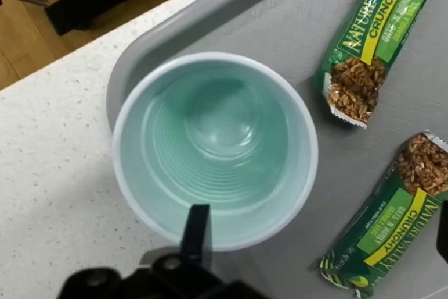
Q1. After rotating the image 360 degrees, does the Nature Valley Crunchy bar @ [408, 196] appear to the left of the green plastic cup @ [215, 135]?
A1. no

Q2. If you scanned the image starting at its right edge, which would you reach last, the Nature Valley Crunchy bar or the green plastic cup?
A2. the green plastic cup

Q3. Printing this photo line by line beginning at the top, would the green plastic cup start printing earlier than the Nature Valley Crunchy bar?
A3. yes

